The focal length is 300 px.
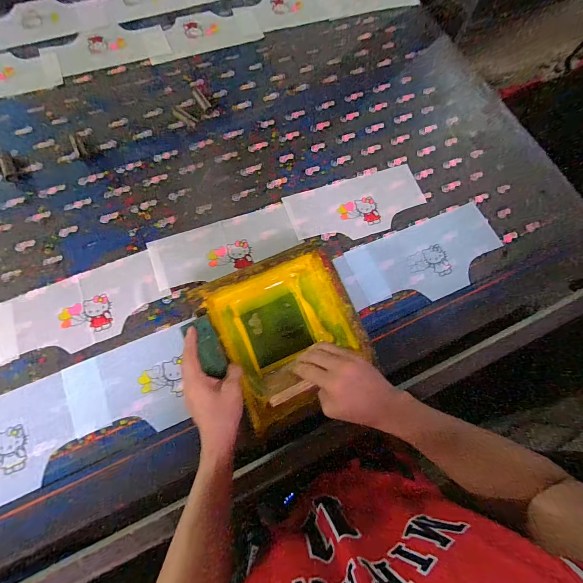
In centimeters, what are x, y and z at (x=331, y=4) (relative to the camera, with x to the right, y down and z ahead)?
(10.6, -76.1, 80.0)

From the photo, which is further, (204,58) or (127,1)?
(127,1)

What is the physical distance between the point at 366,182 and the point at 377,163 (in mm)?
61

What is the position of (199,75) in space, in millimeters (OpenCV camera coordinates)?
(-217, -508, 711)

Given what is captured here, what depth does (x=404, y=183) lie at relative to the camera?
25.12 inches

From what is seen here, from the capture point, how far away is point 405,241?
1.966 feet

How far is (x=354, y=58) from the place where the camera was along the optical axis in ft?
2.46

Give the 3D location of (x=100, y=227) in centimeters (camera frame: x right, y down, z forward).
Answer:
(-36.7, -12.2, 58.2)

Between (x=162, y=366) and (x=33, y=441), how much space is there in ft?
0.69

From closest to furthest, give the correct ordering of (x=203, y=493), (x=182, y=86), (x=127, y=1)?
(x=203, y=493), (x=182, y=86), (x=127, y=1)

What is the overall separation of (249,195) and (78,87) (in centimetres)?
49.3

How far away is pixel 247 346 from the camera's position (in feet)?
1.62

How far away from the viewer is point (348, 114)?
0.70 m

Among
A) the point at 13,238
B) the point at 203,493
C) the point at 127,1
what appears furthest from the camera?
the point at 127,1

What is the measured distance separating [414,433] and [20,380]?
0.61 m

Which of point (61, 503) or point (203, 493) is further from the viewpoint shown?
point (61, 503)

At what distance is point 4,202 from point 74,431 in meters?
0.46

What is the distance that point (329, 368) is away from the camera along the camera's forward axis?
37.8 centimetres

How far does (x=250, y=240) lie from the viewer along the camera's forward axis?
0.58m

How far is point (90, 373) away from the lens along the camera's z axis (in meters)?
0.50

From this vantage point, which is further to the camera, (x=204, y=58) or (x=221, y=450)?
(x=204, y=58)

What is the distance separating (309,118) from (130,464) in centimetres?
75.8

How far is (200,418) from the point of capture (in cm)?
38.5
